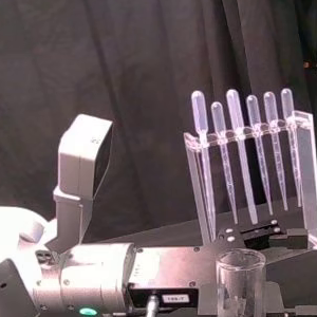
Operator: Depth order question: does the black curtain located at (32, 50) come after the test tube located at (243, 297) going away from the camera? (Y/N)
Robot: Y
Operator: At what distance from the camera does the spot at pixel (127, 192) appear? Use a full sentence.
Robot: The spot at pixel (127, 192) sits 126.6 cm from the camera.
Operator: Depth ordering question: the spot at pixel (99, 69) in front of the spot at pixel (189, 278) relative to the camera? (Y/N)
Robot: N
